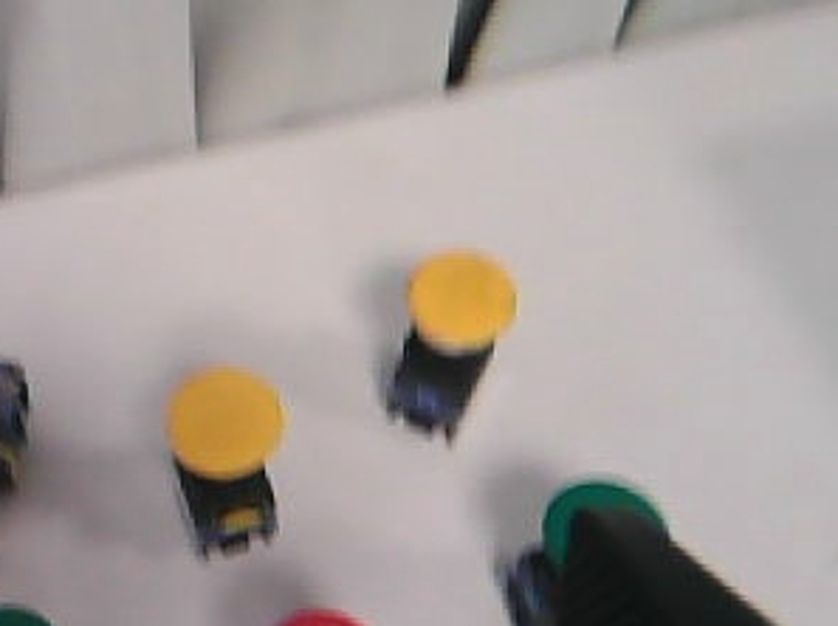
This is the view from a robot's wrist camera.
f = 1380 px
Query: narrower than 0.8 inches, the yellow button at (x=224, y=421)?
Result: no
